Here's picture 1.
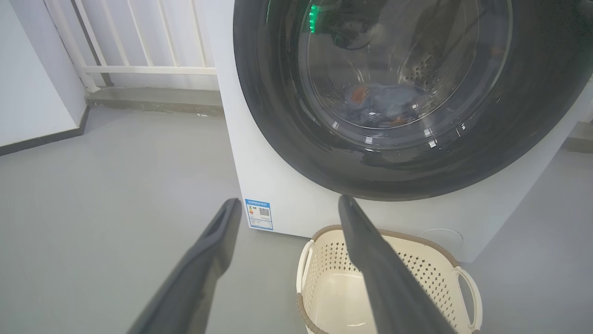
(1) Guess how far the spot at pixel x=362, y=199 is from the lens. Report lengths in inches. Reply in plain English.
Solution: Approximately 19 inches.
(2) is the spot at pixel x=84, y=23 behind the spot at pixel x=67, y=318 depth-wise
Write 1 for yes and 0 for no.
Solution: 1
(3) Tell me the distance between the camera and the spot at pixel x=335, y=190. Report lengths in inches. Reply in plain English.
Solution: Maybe 19 inches.
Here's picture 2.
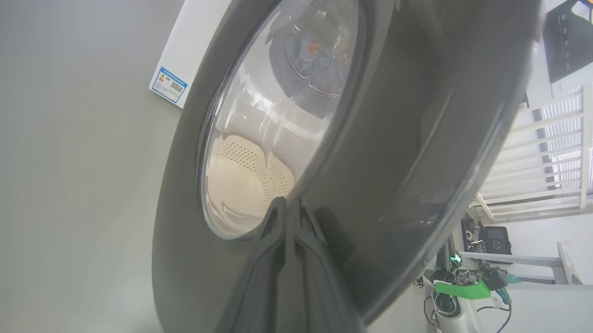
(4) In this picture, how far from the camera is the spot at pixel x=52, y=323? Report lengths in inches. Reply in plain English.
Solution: That's 15 inches.
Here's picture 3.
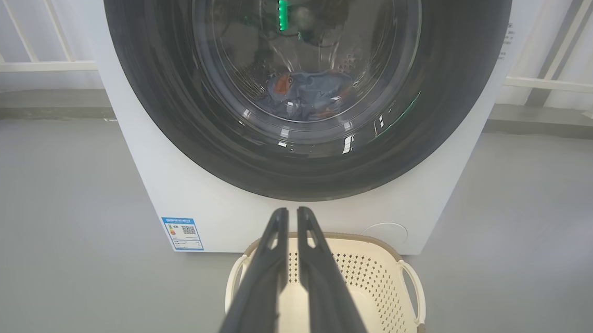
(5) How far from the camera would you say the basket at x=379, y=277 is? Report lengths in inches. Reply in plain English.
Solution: Around 19 inches.
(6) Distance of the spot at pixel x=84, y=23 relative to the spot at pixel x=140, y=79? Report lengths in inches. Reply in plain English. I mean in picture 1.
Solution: My estimate is 14 inches.
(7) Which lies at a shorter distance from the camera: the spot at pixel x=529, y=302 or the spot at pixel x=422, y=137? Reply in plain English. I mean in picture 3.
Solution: The spot at pixel x=422, y=137 is in front.
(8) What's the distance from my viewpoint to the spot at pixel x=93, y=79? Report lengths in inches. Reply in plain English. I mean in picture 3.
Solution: Its depth is about 43 inches.
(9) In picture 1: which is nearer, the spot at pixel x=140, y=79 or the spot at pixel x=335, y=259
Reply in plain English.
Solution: The closer one is the spot at pixel x=335, y=259.
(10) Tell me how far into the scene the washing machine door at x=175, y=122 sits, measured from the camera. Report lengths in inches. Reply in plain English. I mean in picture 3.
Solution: 14 inches or so.
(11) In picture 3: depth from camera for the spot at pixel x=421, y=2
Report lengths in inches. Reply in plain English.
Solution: 13 inches.
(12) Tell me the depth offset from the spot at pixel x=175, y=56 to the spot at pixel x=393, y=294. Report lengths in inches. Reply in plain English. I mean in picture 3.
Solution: About 3 inches further away.
